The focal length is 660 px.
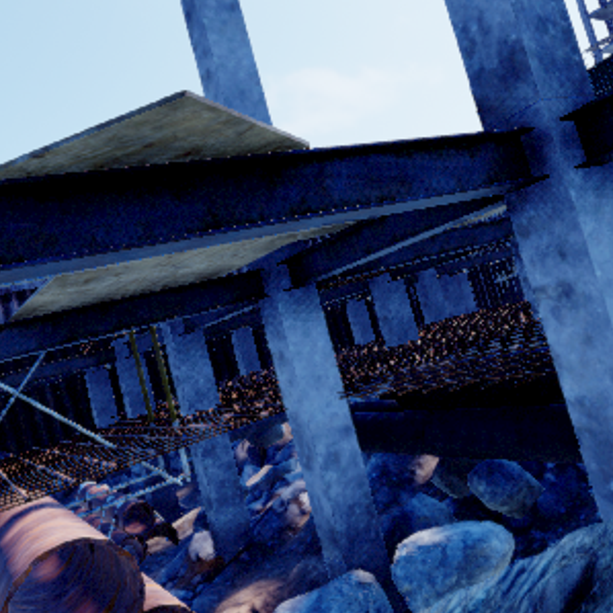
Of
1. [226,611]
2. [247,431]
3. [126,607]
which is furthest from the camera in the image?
[247,431]

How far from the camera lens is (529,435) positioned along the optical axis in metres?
7.99

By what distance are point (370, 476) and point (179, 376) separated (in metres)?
4.16

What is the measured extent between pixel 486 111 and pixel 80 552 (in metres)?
9.03

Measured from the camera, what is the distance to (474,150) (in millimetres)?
4249

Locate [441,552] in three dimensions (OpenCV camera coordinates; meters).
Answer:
(1.55, 2.68, 7.49)

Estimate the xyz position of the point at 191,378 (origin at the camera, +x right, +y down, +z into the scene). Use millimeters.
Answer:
(-2098, 1280, 13212)

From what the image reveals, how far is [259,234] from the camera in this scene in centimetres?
358

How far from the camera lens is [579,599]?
921 mm

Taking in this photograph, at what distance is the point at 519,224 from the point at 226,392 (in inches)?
508

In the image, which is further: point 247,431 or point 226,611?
point 247,431

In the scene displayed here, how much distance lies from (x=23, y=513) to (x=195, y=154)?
8228 mm

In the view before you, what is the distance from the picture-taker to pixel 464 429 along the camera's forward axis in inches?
360

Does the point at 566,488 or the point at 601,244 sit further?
the point at 566,488

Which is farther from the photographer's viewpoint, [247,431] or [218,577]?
[247,431]

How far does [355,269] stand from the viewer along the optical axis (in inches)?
377

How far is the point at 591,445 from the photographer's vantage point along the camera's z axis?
4585 millimetres

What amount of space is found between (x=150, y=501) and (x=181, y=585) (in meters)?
5.03

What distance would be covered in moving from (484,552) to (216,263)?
424 centimetres

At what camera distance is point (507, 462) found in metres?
9.29

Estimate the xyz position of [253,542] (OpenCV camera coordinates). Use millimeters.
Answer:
(-884, 4317, 13106)

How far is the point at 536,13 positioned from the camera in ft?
14.3

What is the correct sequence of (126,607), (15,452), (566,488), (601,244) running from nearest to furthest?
1. (601,244)
2. (126,607)
3. (566,488)
4. (15,452)
